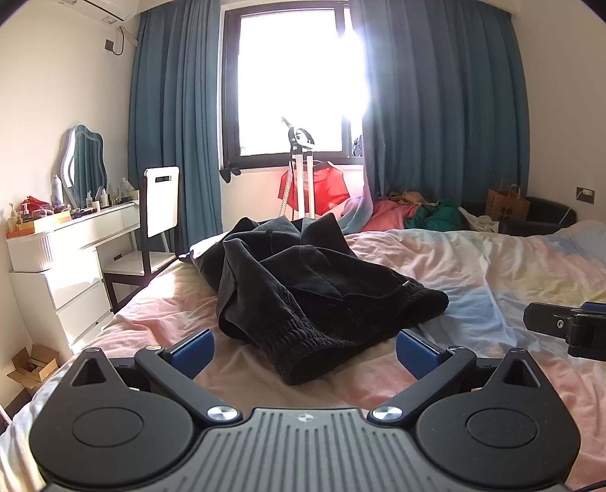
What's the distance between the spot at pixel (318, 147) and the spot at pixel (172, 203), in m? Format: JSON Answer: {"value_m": 1.12}
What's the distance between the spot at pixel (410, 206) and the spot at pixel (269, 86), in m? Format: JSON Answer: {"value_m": 1.37}
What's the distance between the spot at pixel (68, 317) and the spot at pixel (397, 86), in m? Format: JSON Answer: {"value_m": 2.30}
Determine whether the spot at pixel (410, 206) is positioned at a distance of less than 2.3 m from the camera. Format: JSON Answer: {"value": true}
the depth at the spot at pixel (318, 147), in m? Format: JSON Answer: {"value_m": 1.98}
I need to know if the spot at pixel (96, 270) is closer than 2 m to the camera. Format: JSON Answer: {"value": true}
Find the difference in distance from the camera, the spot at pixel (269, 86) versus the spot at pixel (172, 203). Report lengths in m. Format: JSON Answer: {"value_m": 0.35}
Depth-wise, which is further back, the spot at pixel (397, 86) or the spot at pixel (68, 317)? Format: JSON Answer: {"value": "spot at pixel (397, 86)"}
